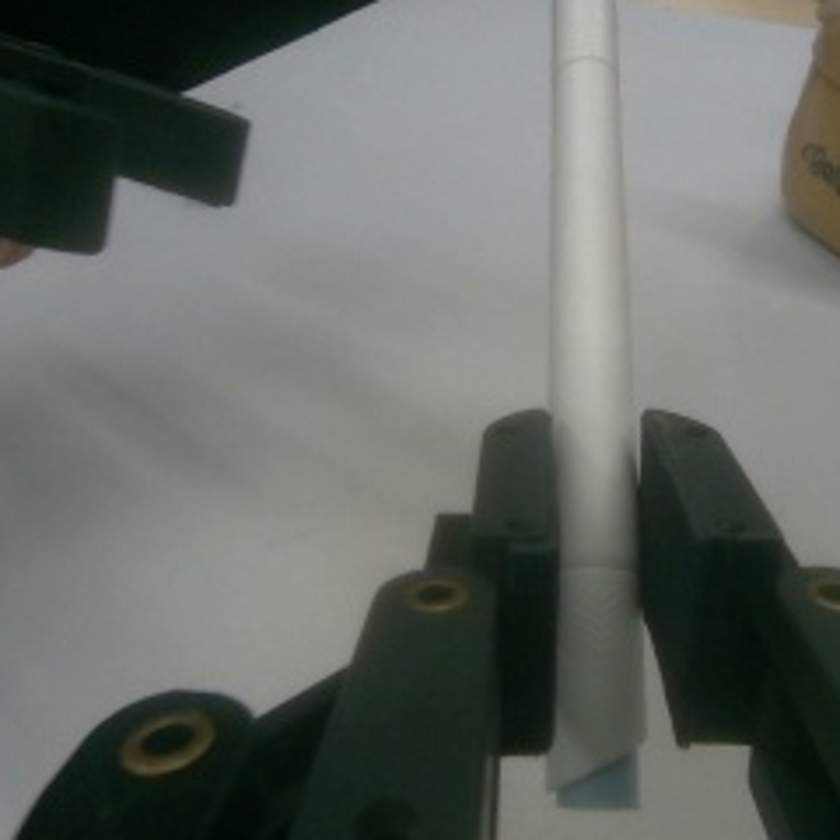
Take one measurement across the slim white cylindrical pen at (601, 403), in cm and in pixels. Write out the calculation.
True size ~ 1.0 cm
Edges: (550, 403), (630, 404)
Size in the image = sqrt((630 - 550)**2 + (404 - 403)**2) = 80 px
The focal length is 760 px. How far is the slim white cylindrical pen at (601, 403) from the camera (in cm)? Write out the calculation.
Depth = focal length * true size / size in the image = 760 * 1.0 / 80 = 9.5 cm
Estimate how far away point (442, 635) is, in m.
0.064
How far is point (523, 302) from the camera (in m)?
0.276
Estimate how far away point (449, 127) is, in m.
0.379
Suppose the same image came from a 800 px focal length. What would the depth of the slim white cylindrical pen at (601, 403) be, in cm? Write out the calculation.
Depth = focal length * true size / size in the image = 800 * 1.0 / 80 = 10.0 cm
